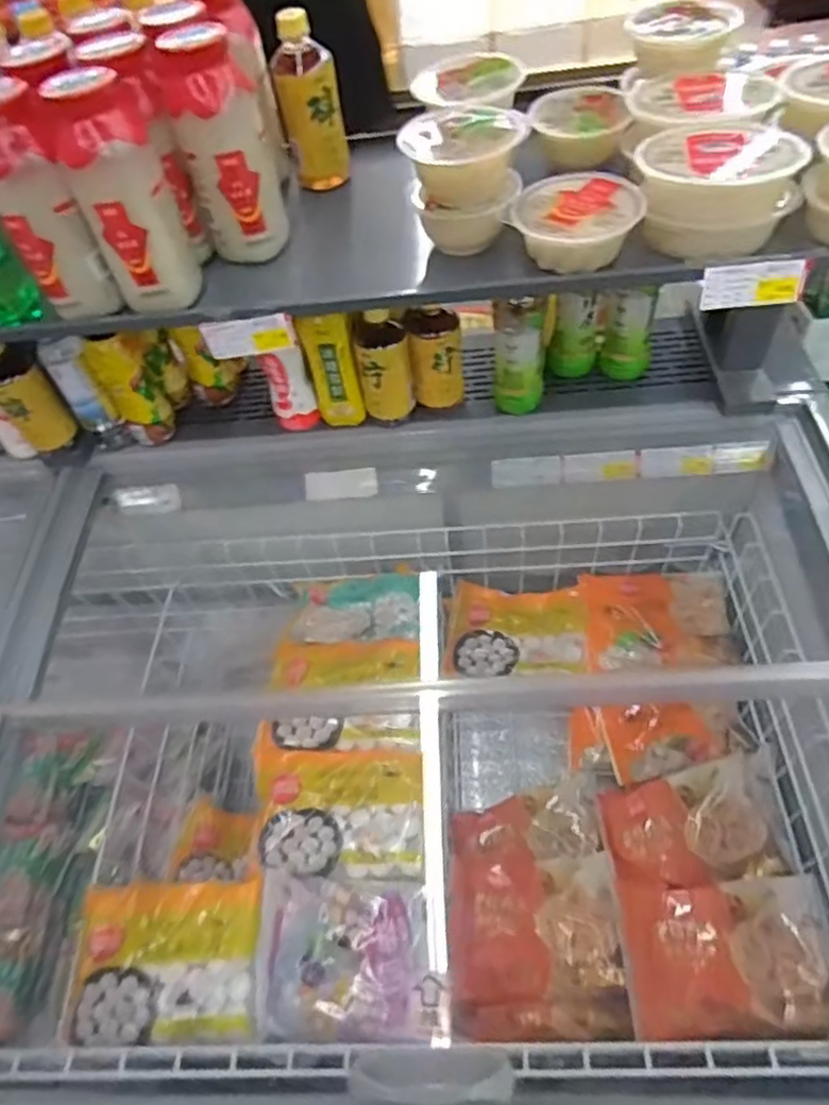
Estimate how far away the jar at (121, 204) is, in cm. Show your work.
Opposite edges: (73, 67), (165, 311)
Actual span ≈ 25.2 cm
Apparent span = sqrt((165 - 73)^2 + (311 - 67)^2) = 261 px
Focal length ≈ 670 px
Distance = focal length * actual span / apparent span = 670 * 25.2 / 261 = 64.7 cm
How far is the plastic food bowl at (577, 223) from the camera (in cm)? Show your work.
Opposite edges: (509, 215), (644, 215)
Actual span ≈ 13.5 cm
Apparent span = 644 - 509 = 135 px
Distance = focal length * actual span / apparent span = 670 * 13.5 / 135 = 67.0 cm
